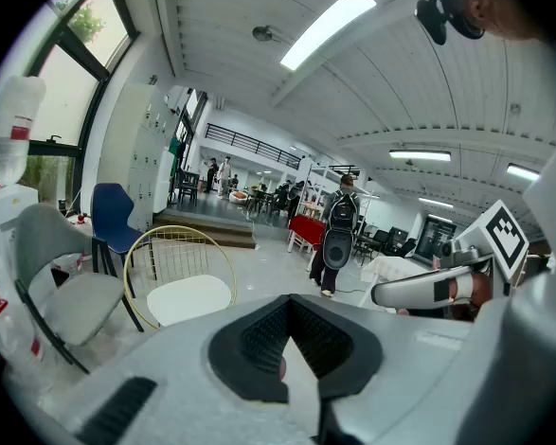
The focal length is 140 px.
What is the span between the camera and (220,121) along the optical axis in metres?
5.000

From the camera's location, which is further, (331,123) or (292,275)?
(331,123)

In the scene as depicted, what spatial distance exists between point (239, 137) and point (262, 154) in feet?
3.948

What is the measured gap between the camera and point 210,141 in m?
5.073

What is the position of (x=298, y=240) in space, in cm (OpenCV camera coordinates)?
(45.6, 38.4, 309.2)

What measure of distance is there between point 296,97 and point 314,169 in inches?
59.09

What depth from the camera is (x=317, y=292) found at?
1662 mm

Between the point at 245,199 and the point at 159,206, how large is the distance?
2.966m

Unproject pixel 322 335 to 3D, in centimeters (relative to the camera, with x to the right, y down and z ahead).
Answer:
(2.4, 6.3, 6.4)

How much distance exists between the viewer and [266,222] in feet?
11.127

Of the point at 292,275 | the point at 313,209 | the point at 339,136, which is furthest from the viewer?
the point at 339,136

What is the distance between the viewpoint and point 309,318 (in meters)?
0.077

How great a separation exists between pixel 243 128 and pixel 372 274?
254.60 inches

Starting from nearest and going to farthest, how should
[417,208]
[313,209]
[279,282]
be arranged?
[279,282]
[313,209]
[417,208]

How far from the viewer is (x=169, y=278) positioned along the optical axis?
1.152 meters

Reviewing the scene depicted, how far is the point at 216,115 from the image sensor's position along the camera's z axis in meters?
4.889

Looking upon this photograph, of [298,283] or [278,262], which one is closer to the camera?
[298,283]

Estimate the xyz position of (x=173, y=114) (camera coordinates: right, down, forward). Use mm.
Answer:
(-1535, -1597, 1568)

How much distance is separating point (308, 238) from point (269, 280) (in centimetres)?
90.8

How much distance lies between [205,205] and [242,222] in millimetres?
1182

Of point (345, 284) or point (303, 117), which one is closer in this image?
point (345, 284)

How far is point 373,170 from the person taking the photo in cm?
382.2

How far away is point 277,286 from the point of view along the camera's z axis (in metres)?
1.578
